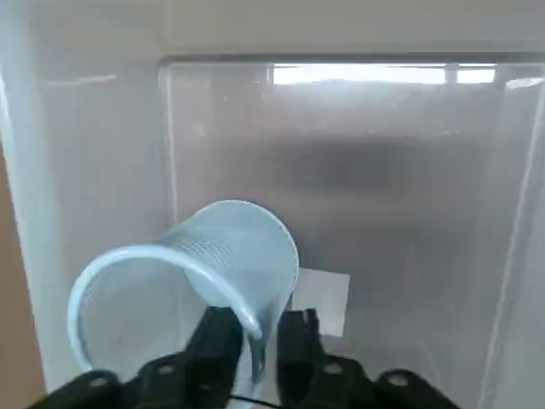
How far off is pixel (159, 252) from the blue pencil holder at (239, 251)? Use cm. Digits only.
3.8
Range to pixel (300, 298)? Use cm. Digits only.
23.9
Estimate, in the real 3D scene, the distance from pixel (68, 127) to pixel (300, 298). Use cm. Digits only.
16.3
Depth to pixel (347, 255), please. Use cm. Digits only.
22.6
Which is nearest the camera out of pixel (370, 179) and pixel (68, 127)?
pixel (68, 127)
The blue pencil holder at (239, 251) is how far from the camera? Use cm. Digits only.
16.7
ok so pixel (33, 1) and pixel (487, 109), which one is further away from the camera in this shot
pixel (487, 109)
